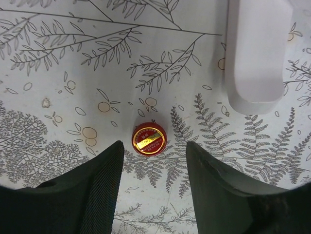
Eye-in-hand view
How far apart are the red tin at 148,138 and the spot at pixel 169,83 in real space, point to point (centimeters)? 4.2
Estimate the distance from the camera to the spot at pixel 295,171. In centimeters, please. 17.4
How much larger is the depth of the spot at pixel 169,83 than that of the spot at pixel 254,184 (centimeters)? 7.3
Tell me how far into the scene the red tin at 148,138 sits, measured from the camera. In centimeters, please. 15.3
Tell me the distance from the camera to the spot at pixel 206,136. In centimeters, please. 16.1
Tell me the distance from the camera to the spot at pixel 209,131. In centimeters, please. 15.9
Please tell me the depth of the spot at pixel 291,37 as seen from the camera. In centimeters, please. 13.5
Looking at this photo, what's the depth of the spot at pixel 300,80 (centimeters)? 14.6
